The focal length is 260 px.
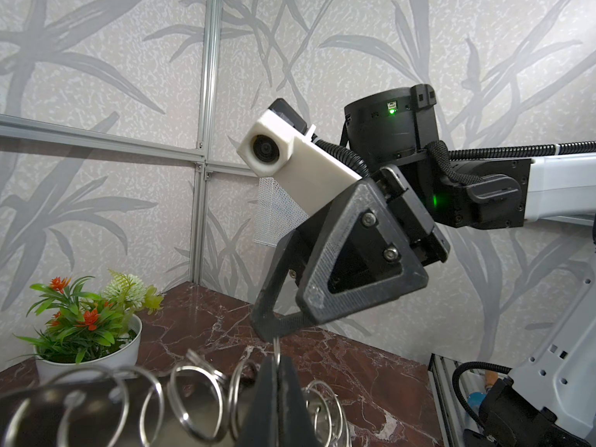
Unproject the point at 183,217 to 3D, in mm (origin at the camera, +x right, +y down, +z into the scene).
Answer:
(-367, -18, 802)

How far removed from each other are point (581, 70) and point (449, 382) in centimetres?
63.4

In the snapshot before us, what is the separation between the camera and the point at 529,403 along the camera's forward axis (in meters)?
0.337

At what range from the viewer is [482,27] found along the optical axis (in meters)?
0.581

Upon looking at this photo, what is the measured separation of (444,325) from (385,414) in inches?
11.43

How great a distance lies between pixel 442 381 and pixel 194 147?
85.6 cm

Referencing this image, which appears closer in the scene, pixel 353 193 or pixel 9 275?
pixel 353 193

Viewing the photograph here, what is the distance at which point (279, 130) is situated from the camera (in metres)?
0.169

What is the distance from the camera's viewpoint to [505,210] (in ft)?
0.755

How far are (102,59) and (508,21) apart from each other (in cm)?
83.4

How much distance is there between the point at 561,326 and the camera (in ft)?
1.128

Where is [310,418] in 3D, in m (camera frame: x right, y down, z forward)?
(0.003, 0.046, 0.067)

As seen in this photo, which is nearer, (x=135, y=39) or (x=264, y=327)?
(x=264, y=327)

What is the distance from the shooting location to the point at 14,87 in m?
0.385

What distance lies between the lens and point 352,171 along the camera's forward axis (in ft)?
0.556

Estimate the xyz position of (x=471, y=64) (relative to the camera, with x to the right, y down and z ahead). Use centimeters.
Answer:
(37.1, -32.2, 59.4)

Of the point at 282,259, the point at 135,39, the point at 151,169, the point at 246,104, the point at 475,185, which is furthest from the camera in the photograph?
the point at 246,104

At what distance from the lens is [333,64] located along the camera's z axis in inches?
26.79

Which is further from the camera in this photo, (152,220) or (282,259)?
(152,220)

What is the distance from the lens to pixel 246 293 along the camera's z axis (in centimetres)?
83.8

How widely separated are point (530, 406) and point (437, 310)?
341mm

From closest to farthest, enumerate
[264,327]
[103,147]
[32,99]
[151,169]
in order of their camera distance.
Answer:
[264,327], [32,99], [103,147], [151,169]

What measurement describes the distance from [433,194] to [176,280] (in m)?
0.788
